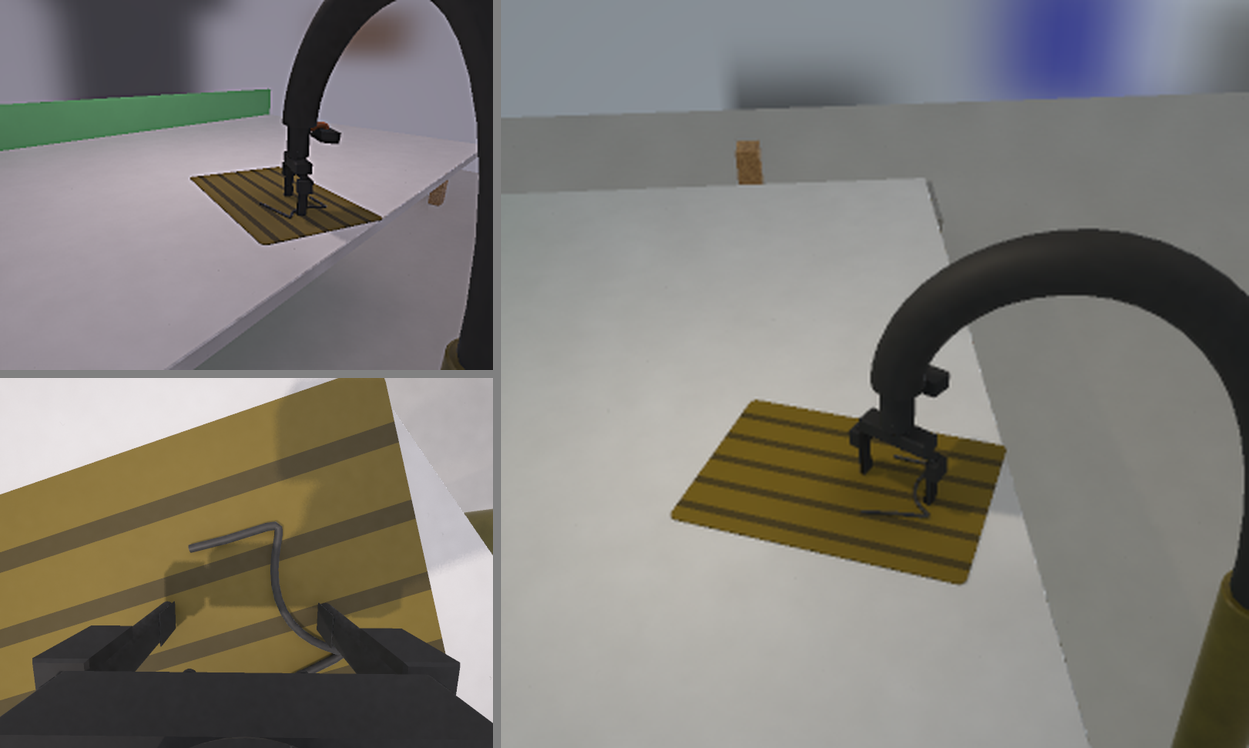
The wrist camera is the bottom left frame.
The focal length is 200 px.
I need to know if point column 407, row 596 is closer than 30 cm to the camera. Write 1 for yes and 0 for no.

1

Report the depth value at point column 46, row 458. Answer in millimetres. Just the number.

136

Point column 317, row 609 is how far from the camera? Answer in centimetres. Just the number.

14.4

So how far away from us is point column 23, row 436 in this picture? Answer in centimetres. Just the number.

13.5

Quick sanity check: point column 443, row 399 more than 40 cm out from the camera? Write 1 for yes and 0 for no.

1

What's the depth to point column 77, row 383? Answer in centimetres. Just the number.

13.1

